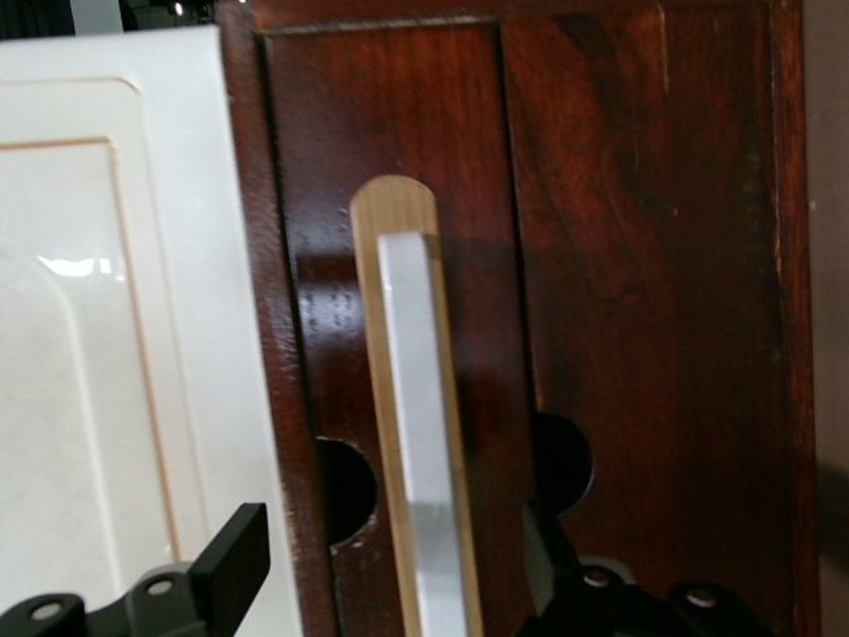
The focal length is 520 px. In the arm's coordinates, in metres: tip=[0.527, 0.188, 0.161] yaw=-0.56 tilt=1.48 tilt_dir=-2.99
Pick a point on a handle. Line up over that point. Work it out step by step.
Handle: pixel (413, 347)
Spot straight below the gripper: (412, 487)
Gap right in the picture ≈ -0.028 m
Gap up in the picture ≈ 0.038 m
Picture right, in the arm's axes = (cos(yaw), sin(yaw)) = (cos(-0.56), sin(-0.56)) = (0.847, -0.531)
Picture up, in the arm's axes = (-sin(yaw), cos(yaw)) = (0.531, 0.847)
Move = gap right × picture right + gap up × picture up = -0.028 × (0.847, -0.531) + 0.038 × (0.531, 0.847) = (-0.004, 0.047) m
Target = tip + move = (0.527, 0.188) + (-0.004, 0.047) = (0.523, 0.235) m
Distance to move = √((-0.004)² + 0.047²) = 0.047 m
Lined up already (within 0.02 m)? 0.047 ≥ 0.02, so no
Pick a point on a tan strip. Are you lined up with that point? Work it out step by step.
Tan strip: pixel (378, 211)
Spot straight below the gripper: (412, 487)
Gap right in the picture ≈ -0.077 m
Gap up in the picture ≈ 0.050 m
Picture right, in the arm's axes = (cos(yaw), sin(yaw)) = (cos(-0.56), sin(-0.56)) = (0.847, -0.531)
Picture up, in the arm's axes = (-sin(yaw), cos(yaw)) = (0.531, 0.847)
Move = gap right × picture right + gap up × picture up = -0.077 × (0.847, -0.531) + 0.050 × (0.531, 0.847) = (-0.039, 0.083) m
Target = tip + move = (0.527, 0.188) + (-0.039, 0.083) = (0.488, 0.271) m
Distance to move = √((-0.039)² + 0.083²) = 0.092 m
Lined up (within 0.02 m)? 0.092 ≥ 0.02, so no
